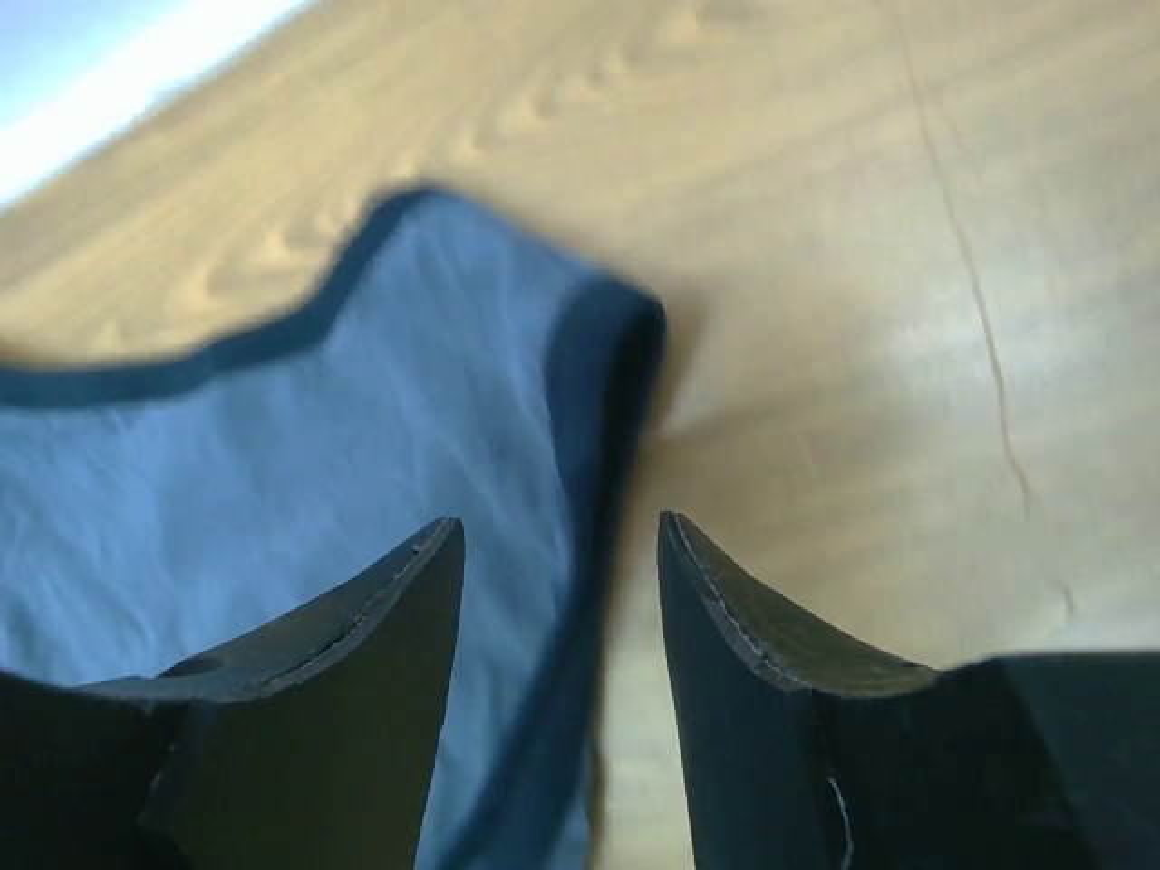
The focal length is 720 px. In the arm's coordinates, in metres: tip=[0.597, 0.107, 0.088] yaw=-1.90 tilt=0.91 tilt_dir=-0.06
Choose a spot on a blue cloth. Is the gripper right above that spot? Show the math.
Blue cloth: at (464, 372)
Where the gripper would land: (625, 508)
Error right in the image: about -0.046 m
Error up in the image: about 0.039 m
Image right, in the arm's axes = (cos(yaw), sin(yaw)) = (cos(-1.90), sin(-1.90)) = (-0.323, -0.946)
Image up, in the arm's axes = (-sin(yaw), cos(yaw)) = (0.946, -0.323)
Move = error right * image right + error up * image up = -0.046 * (-0.323, -0.946) + 0.039 * (0.946, -0.323) = (0.052, 0.031) m
New position = tip + move = (0.597, 0.107) + (0.052, 0.031) = (0.649, 0.138) m
Length of the move = sqrt(0.052^2 + 0.031^2) = 0.061 m
Lined up (within 0.02 m)? 0.061 >= 0.02, so no
